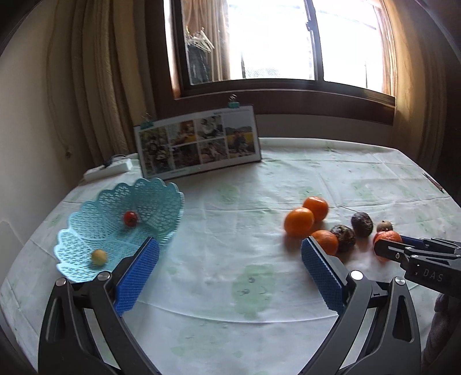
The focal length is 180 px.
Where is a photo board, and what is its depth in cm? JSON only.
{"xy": [198, 144], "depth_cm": 39.5}
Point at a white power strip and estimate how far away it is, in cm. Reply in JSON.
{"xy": [108, 170], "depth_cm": 45.9}
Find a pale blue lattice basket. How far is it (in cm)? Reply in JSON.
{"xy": [161, 190], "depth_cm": 27.7}
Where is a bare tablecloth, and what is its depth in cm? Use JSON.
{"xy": [239, 219], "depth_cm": 26.3}
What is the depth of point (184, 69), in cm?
75.1
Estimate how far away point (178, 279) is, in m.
0.182
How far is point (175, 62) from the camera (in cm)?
68.9
